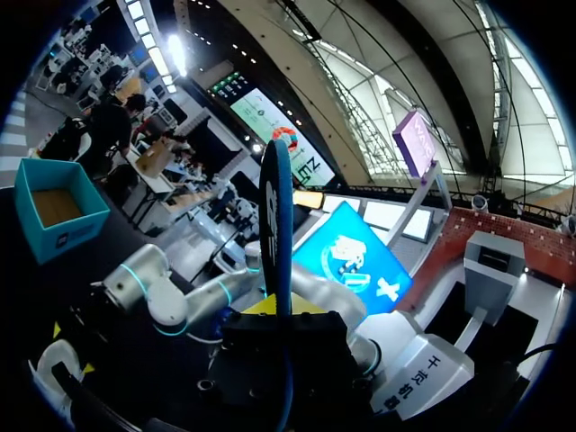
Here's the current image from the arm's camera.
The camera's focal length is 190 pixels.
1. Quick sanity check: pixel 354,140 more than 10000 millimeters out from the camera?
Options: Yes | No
No
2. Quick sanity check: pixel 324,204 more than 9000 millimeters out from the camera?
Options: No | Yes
No
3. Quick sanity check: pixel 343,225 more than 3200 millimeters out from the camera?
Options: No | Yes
No
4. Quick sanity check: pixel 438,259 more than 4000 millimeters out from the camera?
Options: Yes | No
No
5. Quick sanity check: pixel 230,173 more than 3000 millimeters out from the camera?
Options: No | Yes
Yes
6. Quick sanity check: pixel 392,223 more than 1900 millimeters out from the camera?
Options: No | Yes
Yes
